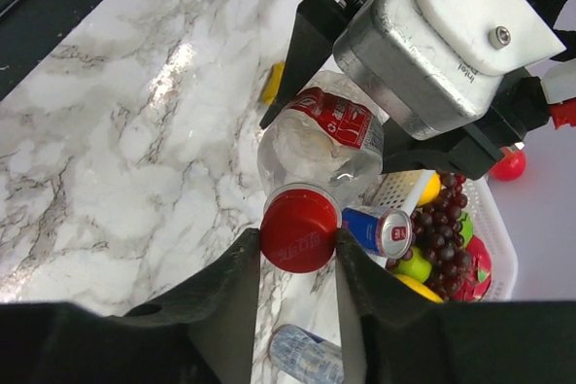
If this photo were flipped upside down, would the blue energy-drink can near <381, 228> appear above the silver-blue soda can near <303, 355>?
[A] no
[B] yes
A
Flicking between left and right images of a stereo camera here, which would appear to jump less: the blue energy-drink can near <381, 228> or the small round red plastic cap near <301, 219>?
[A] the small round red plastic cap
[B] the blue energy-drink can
B
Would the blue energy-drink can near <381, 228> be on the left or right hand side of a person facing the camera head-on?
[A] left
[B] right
A
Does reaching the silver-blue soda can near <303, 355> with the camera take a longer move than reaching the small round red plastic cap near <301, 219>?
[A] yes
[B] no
A
